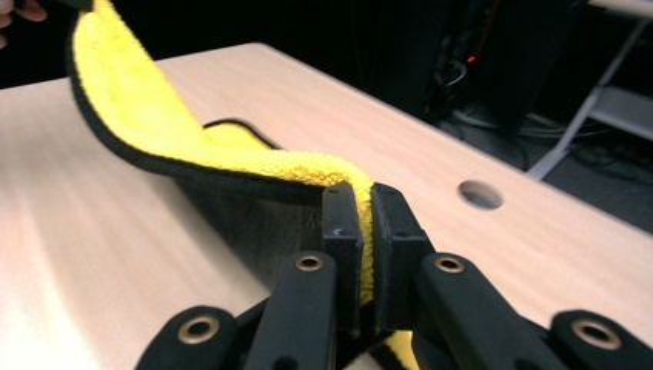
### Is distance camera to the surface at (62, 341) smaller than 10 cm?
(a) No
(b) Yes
a

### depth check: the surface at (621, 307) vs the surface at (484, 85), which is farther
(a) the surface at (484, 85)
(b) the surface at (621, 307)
a

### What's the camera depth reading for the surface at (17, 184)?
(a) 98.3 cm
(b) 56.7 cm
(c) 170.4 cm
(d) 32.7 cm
d

